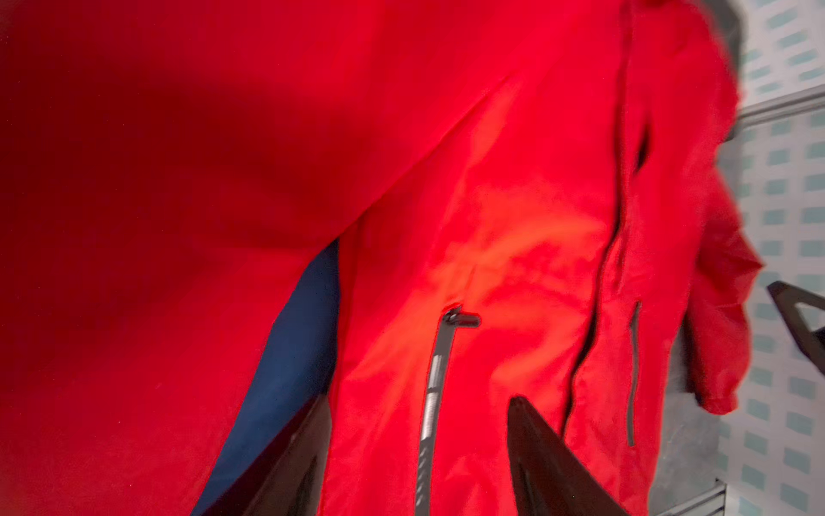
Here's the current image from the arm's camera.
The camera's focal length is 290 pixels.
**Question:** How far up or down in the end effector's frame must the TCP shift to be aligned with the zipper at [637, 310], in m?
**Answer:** down by 0.13 metres

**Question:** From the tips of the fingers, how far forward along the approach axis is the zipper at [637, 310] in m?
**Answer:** 0.21 metres

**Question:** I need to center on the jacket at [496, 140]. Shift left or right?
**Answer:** right

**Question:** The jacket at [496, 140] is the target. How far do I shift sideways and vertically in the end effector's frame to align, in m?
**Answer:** right by 0.05 metres and up by 0.06 metres

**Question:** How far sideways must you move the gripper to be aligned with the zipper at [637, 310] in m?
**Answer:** right by 0.26 metres

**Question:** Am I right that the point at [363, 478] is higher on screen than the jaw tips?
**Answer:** no

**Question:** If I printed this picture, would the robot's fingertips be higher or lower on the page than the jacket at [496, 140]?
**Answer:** lower

